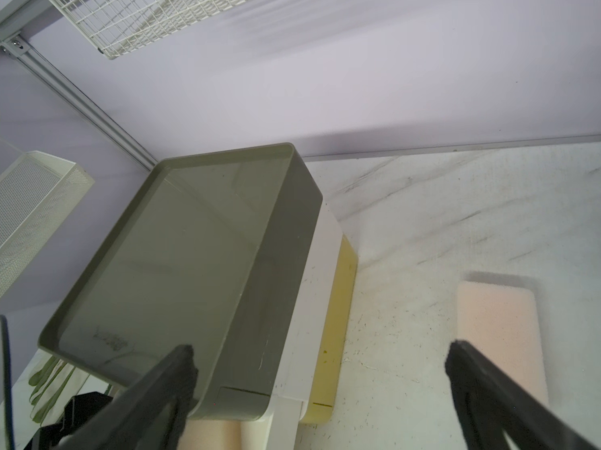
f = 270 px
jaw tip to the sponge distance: 26.9 centimetres.
